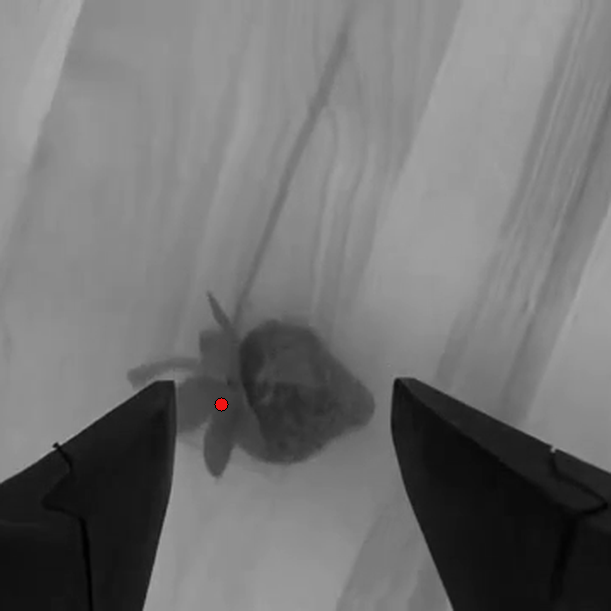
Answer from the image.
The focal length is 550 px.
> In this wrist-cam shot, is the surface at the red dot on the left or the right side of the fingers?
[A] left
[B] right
[A]
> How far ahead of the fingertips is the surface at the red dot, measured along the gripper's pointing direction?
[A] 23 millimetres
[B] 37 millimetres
[A]
